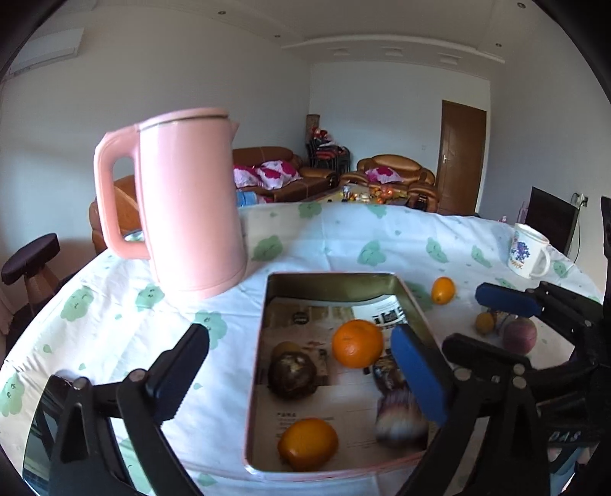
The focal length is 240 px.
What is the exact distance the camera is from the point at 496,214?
8.491 ft

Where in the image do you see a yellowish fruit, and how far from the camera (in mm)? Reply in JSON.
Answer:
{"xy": [485, 322], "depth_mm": 210}

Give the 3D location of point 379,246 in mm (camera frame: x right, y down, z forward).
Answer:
(144, -26, 401)

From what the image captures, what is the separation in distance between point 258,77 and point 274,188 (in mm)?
2013

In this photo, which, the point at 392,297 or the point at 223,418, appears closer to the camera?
the point at 223,418

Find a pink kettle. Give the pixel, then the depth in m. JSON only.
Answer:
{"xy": [191, 206], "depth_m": 0.236}

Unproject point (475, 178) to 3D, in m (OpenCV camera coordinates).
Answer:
(3.173, -1.489, 3.116)

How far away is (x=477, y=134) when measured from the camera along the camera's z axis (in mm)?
2745

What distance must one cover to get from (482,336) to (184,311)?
14.53 inches

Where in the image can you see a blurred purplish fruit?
[401, 420]

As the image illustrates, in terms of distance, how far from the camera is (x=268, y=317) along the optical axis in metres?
0.247

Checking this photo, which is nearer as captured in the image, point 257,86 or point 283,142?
point 257,86

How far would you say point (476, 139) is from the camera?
2808 mm

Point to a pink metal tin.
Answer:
(264, 324)

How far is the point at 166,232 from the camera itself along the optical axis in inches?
9.40

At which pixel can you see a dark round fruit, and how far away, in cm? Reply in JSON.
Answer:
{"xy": [292, 376], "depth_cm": 15.7}

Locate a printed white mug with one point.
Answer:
[529, 250]

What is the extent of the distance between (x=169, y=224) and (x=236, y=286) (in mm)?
122

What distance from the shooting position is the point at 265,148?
3.086 meters

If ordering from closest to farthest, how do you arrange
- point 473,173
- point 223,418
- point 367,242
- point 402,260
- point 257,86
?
point 223,418 → point 402,260 → point 367,242 → point 257,86 → point 473,173

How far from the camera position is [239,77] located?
242.5cm

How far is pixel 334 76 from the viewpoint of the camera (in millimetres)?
3496

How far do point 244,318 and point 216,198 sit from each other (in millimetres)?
142
